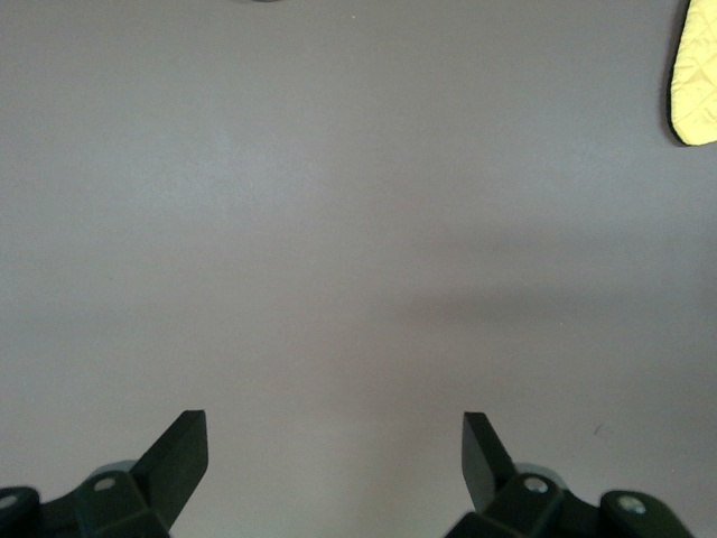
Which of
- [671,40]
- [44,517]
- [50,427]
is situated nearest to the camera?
[44,517]

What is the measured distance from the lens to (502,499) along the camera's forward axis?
0.10 meters

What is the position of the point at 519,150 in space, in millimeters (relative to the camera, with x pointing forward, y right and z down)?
(586, 213, -167)

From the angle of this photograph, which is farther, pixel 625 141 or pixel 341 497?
pixel 341 497

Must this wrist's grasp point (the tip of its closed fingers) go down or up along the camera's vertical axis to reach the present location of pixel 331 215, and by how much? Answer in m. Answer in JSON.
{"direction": "up", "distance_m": 0.142}

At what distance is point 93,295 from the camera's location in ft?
2.03

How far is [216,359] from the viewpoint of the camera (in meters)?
0.63

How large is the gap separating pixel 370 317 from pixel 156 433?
37.0 cm

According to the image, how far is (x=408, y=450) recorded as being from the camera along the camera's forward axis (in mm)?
656

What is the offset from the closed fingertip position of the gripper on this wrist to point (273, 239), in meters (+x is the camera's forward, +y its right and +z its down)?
(0.441, -0.112, -0.110)

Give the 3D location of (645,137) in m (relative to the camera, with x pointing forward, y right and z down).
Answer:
(0.583, 0.385, -0.185)

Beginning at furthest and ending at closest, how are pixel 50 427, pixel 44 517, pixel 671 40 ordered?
pixel 50 427 → pixel 671 40 → pixel 44 517

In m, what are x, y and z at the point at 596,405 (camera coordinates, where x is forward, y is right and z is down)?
(0.645, 0.351, 0.196)

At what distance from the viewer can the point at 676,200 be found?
596 mm

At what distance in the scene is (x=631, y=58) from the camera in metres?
0.57

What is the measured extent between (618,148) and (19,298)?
2.849 ft

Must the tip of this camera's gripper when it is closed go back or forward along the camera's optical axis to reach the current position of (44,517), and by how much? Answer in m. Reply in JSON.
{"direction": "back", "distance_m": 0.062}

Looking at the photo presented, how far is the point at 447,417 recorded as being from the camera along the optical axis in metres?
0.65

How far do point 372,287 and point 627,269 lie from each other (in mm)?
364

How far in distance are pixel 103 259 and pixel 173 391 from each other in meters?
0.21

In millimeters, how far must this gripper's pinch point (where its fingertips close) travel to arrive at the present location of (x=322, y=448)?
534

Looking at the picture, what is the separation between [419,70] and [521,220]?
245 millimetres

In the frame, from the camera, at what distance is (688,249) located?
0.61 meters

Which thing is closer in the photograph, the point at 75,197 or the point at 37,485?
the point at 75,197

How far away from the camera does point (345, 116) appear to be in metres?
0.58

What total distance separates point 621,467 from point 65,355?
2.801 feet
